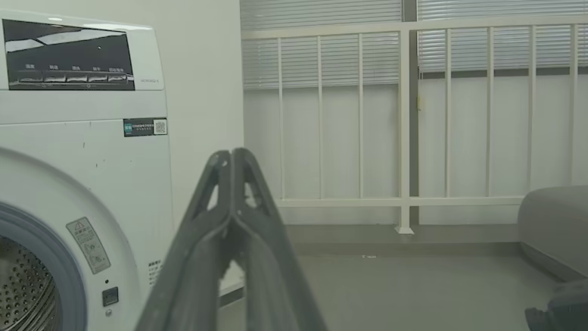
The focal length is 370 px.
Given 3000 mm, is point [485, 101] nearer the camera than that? yes
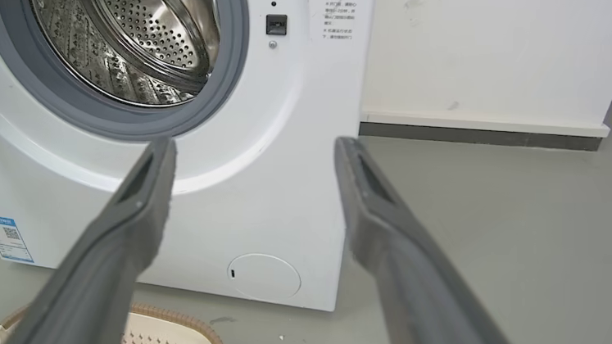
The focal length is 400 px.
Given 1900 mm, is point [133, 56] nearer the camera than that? yes
